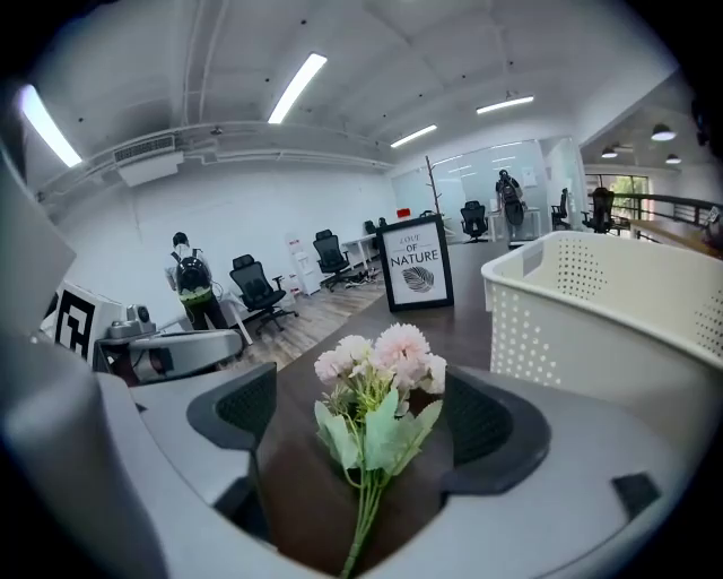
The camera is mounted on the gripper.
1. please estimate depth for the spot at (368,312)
17.6 in
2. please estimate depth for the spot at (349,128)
135.0 in
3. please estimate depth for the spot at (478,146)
118.1 in
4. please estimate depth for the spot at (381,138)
160.1 in
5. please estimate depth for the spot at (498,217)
111.5 in
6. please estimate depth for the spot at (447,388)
2.7 in
